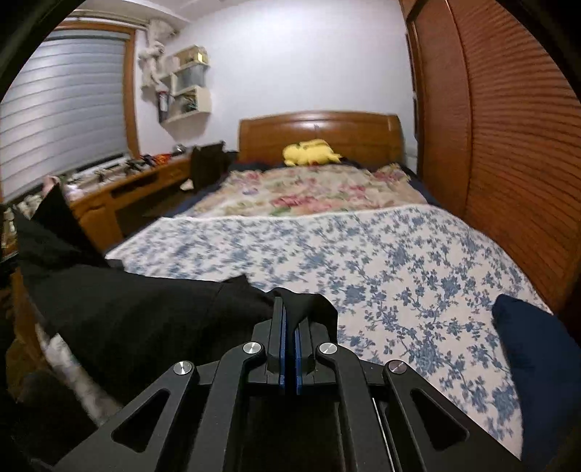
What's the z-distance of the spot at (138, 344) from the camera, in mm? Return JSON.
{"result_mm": 105}
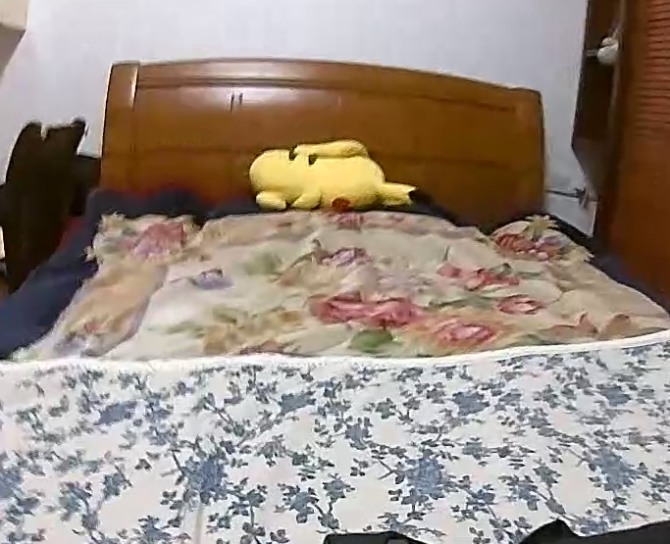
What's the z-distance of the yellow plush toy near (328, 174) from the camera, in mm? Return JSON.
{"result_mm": 1649}
